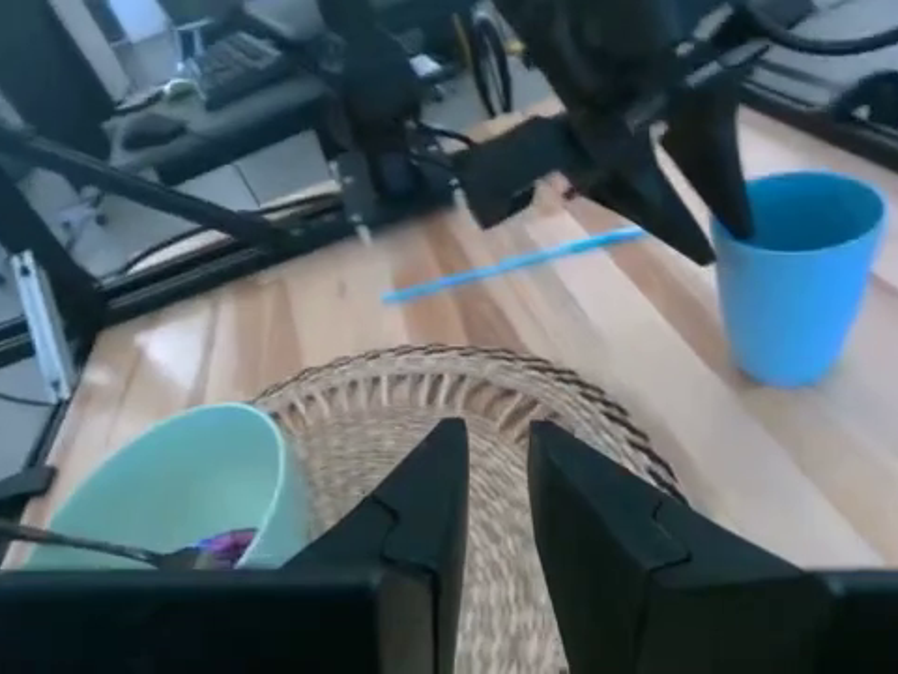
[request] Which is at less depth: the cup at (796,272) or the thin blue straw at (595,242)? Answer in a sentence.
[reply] Of the cup at (796,272) and the thin blue straw at (595,242), the one in front from the camera's view is the cup.
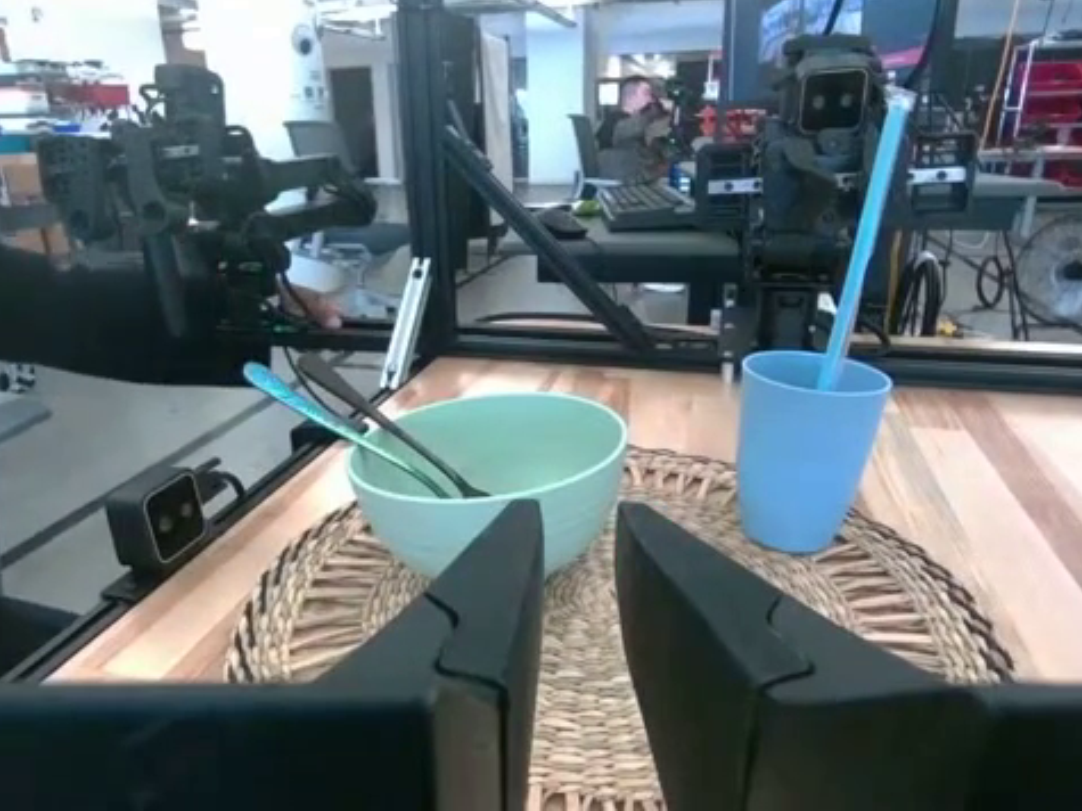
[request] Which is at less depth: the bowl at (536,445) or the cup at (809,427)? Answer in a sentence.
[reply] Of the bowl at (536,445) and the cup at (809,427), the one in front from the camera's view is the cup.
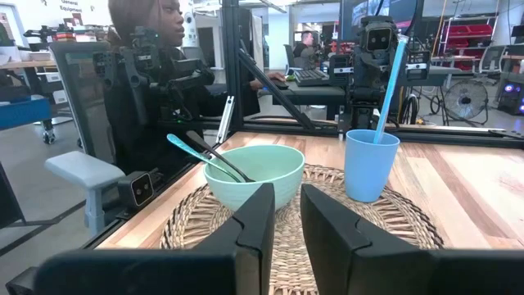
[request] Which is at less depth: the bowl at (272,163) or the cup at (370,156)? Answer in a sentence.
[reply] Of the bowl at (272,163) and the cup at (370,156), the one in front from the camera's view is the cup.
